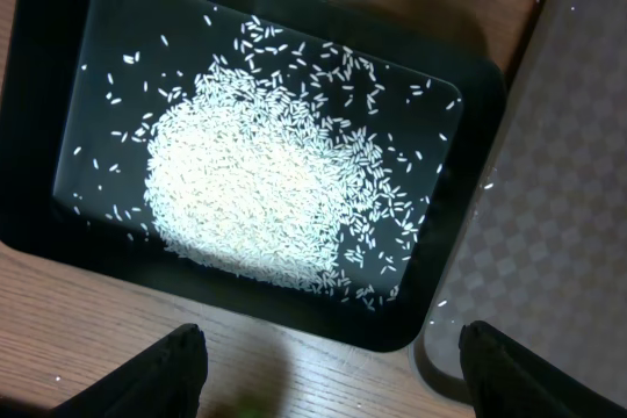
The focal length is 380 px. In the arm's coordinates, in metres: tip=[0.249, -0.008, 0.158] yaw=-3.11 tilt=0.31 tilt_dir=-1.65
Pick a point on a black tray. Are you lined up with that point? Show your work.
Black tray: pixel (31, 222)
Where the gripper would land: (319, 223)
Error right in the image ≈ -0.185 m
Error up in the image ≈ 0.002 m
Image right, in the arm's axes = (cos(yaw), sin(yaw)) = (cos(-3.11), sin(-3.11)) = (-1.000, -0.032)
Image up, in the arm's axes = (-sin(yaw), cos(yaw)) = (0.032, -1.000)
Move = error right × image right + error up × image up = -0.185 × (-1.000, -0.032) + 0.002 × (0.032, -1.000) = (0.185, 0.004) m
Goal = tip + move = (0.249, -0.008) + (0.185, 0.004) = (0.434, -0.004) m
Distance to move = √(0.185² + 0.004²) = 0.185 m
Lined up (within 0.02 m)? 0.185 ≥ 0.02, so no
